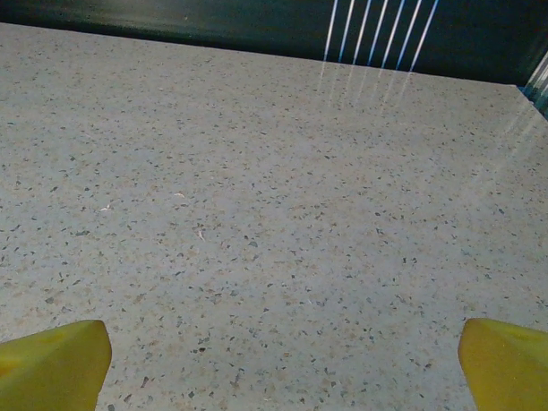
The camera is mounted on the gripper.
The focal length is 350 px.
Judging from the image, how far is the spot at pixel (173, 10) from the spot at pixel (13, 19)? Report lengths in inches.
Around 7.6 inches.
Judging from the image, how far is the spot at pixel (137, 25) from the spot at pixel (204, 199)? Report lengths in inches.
Around 11.7 inches.
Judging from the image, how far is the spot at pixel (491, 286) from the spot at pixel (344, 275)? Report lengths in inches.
Around 3.6 inches.
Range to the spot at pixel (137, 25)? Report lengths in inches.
Around 16.3 inches.
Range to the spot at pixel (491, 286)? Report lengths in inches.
Around 8.2 inches.
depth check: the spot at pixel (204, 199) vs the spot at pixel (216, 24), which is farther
The spot at pixel (216, 24).
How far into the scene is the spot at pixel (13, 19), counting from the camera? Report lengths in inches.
Around 16.4 inches.
